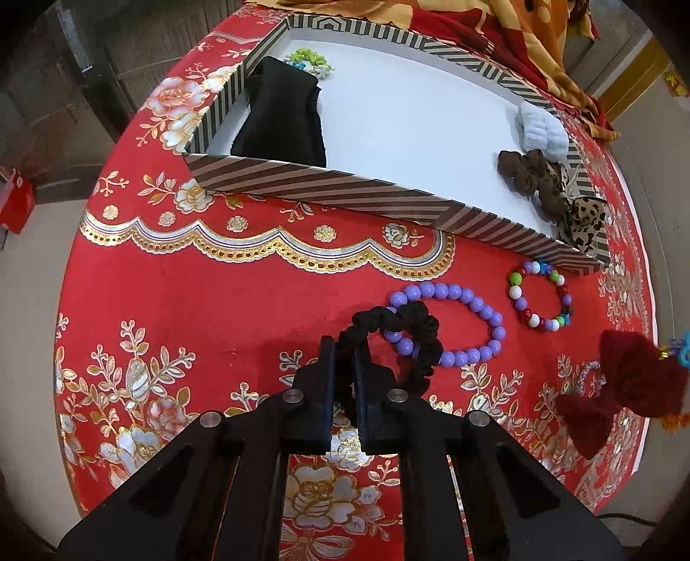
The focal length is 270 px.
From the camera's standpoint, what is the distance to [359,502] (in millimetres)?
115

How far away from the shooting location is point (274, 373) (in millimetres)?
128

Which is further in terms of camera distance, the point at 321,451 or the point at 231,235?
the point at 231,235

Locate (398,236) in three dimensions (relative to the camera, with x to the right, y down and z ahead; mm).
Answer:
(34, -28, 156)

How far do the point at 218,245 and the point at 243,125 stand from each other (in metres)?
0.068

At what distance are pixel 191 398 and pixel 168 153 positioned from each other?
0.167 m

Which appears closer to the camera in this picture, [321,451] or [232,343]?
[321,451]

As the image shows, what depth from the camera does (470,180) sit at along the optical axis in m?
0.175

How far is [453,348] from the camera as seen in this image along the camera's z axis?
0.469 feet

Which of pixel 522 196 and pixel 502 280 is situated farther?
pixel 522 196

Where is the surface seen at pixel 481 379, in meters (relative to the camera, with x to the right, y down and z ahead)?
(0.087, 0.061, 0.141)

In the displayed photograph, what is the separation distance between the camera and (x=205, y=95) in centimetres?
16.7

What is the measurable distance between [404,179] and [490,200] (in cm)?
7.2

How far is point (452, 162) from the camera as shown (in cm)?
17.7

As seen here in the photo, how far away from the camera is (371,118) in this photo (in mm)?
177

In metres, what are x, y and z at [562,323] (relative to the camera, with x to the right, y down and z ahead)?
(0.171, 0.032, 0.152)

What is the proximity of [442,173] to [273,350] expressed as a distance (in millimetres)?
163

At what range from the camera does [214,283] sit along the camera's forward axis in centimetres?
13.5

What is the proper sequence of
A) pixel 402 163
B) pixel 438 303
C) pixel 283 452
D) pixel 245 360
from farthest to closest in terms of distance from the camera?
pixel 402 163 → pixel 438 303 → pixel 245 360 → pixel 283 452

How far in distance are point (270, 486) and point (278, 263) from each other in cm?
11.4

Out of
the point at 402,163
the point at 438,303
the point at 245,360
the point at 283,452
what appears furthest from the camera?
the point at 402,163

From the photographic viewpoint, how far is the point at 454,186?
17.1 cm

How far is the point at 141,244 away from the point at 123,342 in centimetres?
6.2
